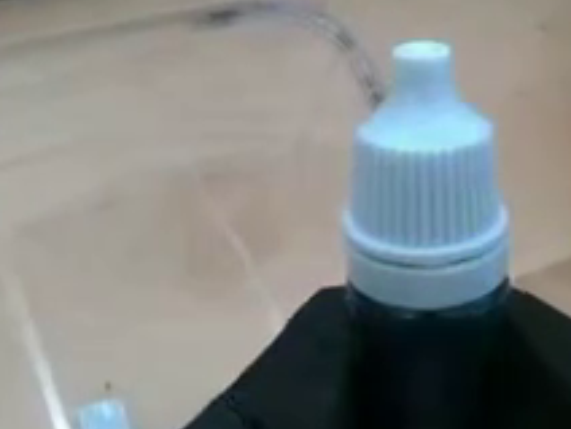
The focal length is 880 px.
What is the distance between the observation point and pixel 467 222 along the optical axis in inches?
3.30

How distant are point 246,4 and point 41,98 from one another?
0.060 m

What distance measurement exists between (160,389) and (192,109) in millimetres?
70

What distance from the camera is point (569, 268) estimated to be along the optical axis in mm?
217

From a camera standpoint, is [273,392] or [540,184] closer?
[273,392]

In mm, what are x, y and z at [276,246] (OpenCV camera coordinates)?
(-2, 7, 207)

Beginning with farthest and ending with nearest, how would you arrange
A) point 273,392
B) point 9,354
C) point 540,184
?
1. point 540,184
2. point 9,354
3. point 273,392

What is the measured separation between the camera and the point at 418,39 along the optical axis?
240 millimetres

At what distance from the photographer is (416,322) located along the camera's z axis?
0.086 meters

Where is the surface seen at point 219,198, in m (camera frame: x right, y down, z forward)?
(-0.015, -0.004, 0.210)

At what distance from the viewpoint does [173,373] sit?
191 mm

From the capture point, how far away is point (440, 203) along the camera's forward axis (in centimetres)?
8.3

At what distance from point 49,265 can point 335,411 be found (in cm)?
13.5

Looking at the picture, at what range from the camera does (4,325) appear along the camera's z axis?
19.0cm

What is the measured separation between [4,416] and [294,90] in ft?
0.340

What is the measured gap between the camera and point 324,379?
0.080 meters

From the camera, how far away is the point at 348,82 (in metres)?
0.230

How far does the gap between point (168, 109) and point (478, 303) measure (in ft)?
0.471

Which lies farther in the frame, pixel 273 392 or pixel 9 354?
pixel 9 354

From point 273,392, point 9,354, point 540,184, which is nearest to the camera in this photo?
point 273,392

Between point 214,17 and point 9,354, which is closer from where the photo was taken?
point 9,354

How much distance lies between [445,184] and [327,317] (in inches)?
0.87

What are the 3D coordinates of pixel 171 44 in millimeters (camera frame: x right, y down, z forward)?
(-29, -44, 226)
